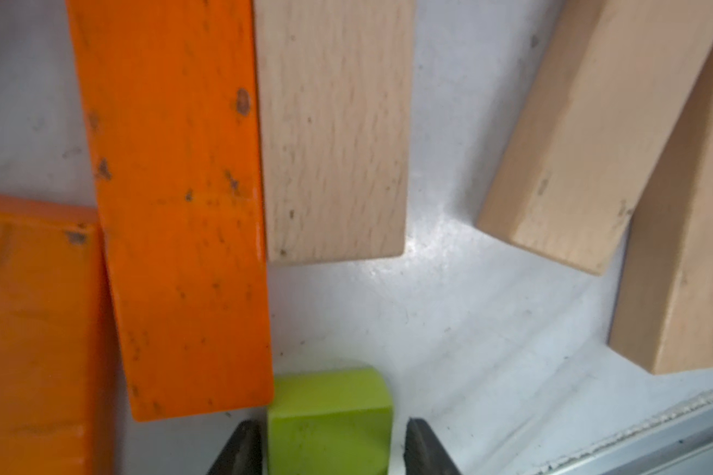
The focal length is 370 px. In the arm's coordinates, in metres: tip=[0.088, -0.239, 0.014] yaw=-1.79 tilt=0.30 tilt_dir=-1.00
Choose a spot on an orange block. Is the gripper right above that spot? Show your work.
Orange block: pixel (178, 154)
Spot straight below the gripper: (323, 435)
Error right in the image ≈ -0.027 m
Error up in the image ≈ 0.069 m
Image right, in the arm's axes = (cos(yaw), sin(yaw)) = (cos(-1.79), sin(-1.79)) = (-0.217, -0.976)
Image up, in the arm's axes = (-sin(yaw), cos(yaw)) = (0.976, -0.217)
Move = error right * image right + error up * image up = -0.027 * (-0.217, -0.976) + 0.069 * (0.976, -0.217) = (0.073, 0.011) m
Target = tip + move = (0.088, -0.239) + (0.073, 0.011) = (0.161, -0.228) m
Distance to move = sqrt(0.073^2 + 0.011^2) = 0.074 m
Lined up (within 0.02 m)? 0.074 >= 0.02, so no
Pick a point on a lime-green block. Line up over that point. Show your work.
Lime-green block: pixel (328, 470)
Spot straight below the gripper: (323, 435)
Error right in the image ≈ -0.002 m
Error up in the image ≈ 0.004 m
Image right, in the arm's axes = (cos(yaw), sin(yaw)) = (cos(-1.79), sin(-1.79)) = (-0.217, -0.976)
Image up, in the arm's axes = (-sin(yaw), cos(yaw)) = (0.976, -0.217)
Move = error right * image right + error up * image up = -0.002 * (-0.217, -0.976) + 0.004 * (0.976, -0.217) = (0.004, 0.001) m
Target = tip + move = (0.088, -0.239) + (0.004, 0.001) = (0.092, -0.238) m
Distance to move = sqrt(0.004^2 + 0.001^2) = 0.004 m
Lined up before the move (within 0.02 m)? 0.004 < 0.02, so yes
